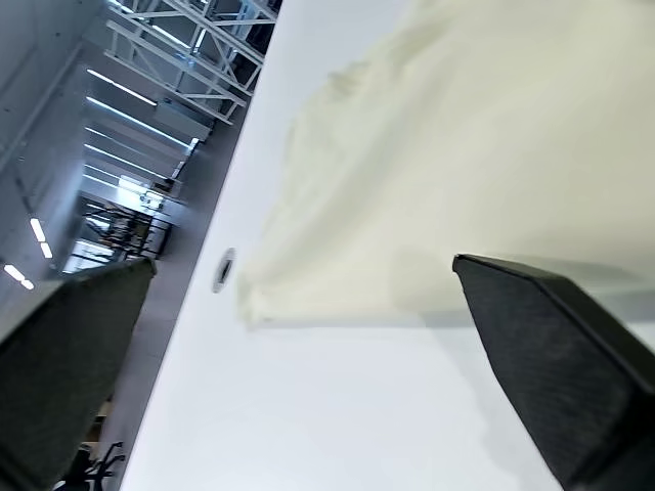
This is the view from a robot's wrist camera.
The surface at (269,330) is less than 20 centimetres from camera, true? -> no
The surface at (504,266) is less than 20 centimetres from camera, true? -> yes
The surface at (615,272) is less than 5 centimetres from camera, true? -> no
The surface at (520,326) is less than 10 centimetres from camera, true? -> yes
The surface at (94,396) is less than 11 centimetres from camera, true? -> yes
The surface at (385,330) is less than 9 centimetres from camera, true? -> no
